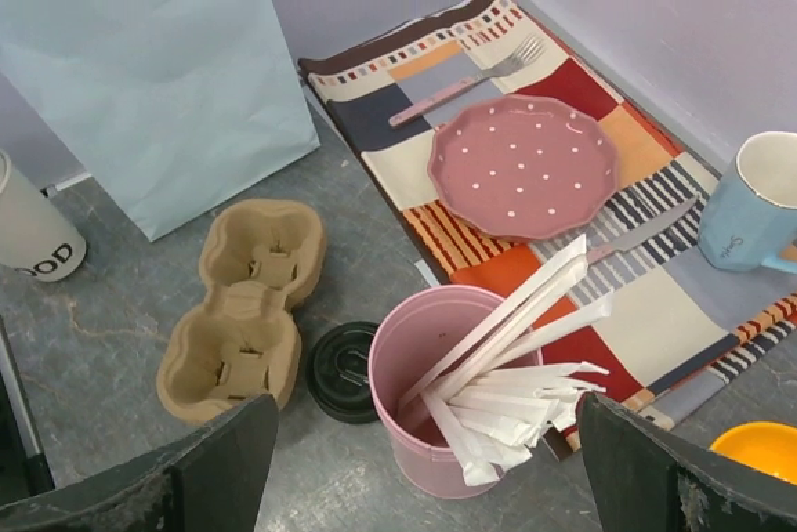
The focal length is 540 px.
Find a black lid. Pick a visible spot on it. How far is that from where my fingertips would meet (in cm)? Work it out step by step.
Where the fingertips would meet: at (427, 408), depth: about 14.9 cm
Black lid: at (340, 355), depth: about 46.4 cm
Ahead = object depth - fingertip depth = 46.4 - 14.9 = 31.5 cm
Right of the fingertips: about -7.8 cm
Down from the fingertips: about -0.1 cm
Straight-line distance = sqrt(ahead^2 + right^2 + down^2) = sqrt(31.5^2 + (-7.8)^2 + (-0.1)^2) = 32.5 cm
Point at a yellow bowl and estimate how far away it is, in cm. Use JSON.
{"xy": [778, 449], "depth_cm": 40.1}
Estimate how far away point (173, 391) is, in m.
0.422
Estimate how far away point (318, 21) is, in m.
0.675
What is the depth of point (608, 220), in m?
0.546
